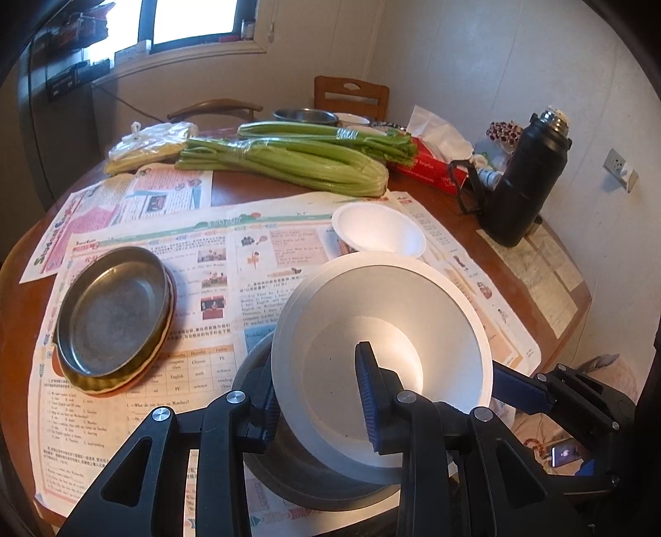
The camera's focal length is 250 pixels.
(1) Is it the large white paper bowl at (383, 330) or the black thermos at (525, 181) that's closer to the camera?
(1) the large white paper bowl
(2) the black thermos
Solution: 1
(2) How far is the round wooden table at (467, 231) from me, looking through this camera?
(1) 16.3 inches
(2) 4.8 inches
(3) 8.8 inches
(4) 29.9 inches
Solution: 1
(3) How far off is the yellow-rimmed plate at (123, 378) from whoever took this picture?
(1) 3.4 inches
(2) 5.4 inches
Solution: 2
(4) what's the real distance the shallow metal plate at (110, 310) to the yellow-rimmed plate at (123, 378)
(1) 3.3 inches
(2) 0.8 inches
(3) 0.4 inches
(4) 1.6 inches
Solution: 1
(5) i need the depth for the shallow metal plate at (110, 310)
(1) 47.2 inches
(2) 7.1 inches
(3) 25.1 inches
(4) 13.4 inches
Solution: 2
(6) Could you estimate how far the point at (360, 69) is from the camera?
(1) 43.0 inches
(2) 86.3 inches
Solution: 1
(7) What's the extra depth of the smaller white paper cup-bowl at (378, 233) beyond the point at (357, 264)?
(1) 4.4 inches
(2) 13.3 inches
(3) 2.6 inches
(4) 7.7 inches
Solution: 4
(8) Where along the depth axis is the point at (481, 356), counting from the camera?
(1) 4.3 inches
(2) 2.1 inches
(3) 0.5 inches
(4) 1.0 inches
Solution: 1
